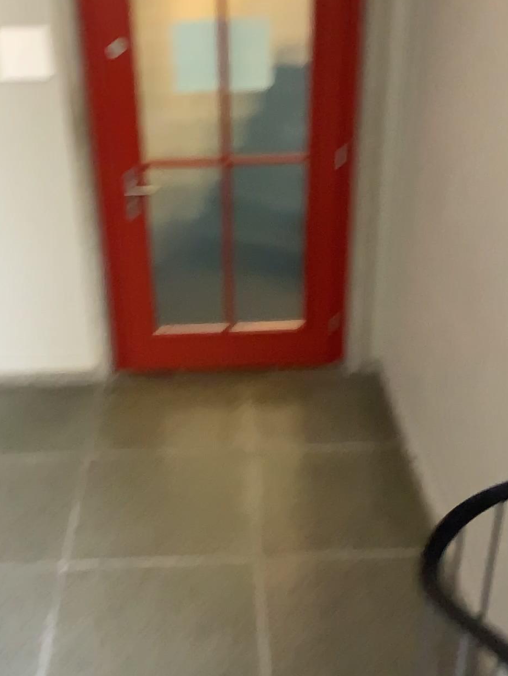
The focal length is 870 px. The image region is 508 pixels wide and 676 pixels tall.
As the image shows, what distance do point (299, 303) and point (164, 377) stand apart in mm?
787

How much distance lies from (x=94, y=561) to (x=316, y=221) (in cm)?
184

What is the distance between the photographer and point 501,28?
2.41 metres

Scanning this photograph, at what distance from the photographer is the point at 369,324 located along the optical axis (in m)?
4.24

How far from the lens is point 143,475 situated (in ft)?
12.2

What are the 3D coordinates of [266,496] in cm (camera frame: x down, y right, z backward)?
(65, 5, -360)

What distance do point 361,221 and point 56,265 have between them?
1.45 metres

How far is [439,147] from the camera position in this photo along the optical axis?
3.08 meters

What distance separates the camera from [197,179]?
4.01 meters

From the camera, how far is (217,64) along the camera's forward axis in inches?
149

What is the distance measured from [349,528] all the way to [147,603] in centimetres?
84

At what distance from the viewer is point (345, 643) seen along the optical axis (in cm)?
291

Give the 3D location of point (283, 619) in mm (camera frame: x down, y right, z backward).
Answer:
(968, 101, -3010)

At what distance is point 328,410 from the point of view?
4203mm

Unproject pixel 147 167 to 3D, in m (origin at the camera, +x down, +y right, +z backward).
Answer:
(-0.78, -0.49, -3.97)

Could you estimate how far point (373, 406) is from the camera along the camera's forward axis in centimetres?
420
